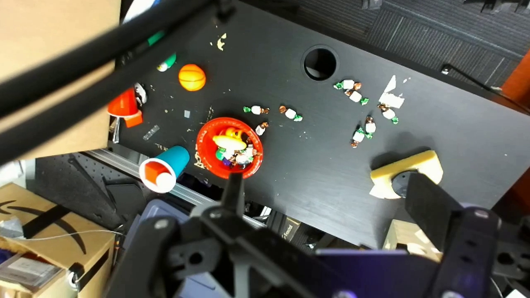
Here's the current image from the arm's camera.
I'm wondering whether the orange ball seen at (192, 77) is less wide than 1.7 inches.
no
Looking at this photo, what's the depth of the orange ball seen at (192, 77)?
28.4 inches
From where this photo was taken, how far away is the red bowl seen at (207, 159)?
31.3 inches
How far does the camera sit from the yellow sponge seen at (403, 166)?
28.1 inches
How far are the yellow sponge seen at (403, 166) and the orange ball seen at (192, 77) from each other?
21.3 inches
